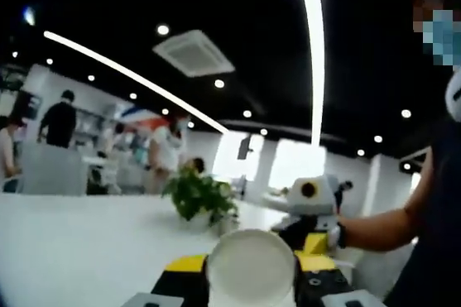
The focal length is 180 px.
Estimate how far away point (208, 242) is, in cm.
75.2
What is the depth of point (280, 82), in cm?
281.8
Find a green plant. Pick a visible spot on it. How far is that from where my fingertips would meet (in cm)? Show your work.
Where the fingertips would meet: at (243, 248), depth ~ 12.4 cm
Green plant: at (196, 194), depth ~ 76.6 cm
Ahead = object depth - fingertip depth = 76.6 - 12.4 = 64.2 cm
Right of the fingertips ~ -22.2 cm
Down from the fingertips ~ 1.0 cm
Distance = sqrt(ahead**2 + right**2 + down**2) = sqrt(64.2**2 + (-22.2)**2 + 1.0**2) = 67.9 cm
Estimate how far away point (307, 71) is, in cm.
228.8
